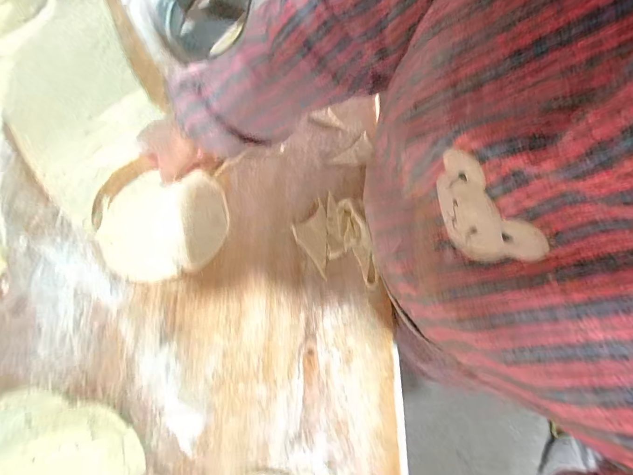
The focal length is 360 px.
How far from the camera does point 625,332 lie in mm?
160

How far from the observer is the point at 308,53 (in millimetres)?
302

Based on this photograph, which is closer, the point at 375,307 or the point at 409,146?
the point at 409,146

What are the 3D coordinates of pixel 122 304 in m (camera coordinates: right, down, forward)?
(-0.233, 0.080, 0.427)

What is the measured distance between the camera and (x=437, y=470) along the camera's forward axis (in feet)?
3.745

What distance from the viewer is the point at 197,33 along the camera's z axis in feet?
1.712

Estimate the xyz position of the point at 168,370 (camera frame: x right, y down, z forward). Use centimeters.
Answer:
(-17.0, 15.2, 40.8)

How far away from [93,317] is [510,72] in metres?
0.470

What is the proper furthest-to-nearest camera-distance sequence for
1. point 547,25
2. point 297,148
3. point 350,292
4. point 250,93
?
point 297,148
point 350,292
point 250,93
point 547,25

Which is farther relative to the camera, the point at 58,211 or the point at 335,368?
the point at 58,211

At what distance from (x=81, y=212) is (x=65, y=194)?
32mm

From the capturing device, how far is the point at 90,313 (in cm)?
42.2

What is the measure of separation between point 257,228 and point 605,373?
372 millimetres

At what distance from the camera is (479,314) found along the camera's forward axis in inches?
8.27

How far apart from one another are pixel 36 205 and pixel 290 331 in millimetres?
369

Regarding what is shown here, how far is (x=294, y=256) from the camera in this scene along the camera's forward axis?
1.459ft

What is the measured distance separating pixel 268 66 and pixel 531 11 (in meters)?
0.214

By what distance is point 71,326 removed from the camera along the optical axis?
0.418 metres

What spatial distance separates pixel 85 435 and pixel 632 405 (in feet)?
1.488

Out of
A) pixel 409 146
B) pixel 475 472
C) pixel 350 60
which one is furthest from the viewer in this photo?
pixel 475 472

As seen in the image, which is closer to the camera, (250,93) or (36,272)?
(250,93)

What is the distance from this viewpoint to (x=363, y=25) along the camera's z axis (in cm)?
27.9

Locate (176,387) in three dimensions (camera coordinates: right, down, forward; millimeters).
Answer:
(-157, 169, 402)
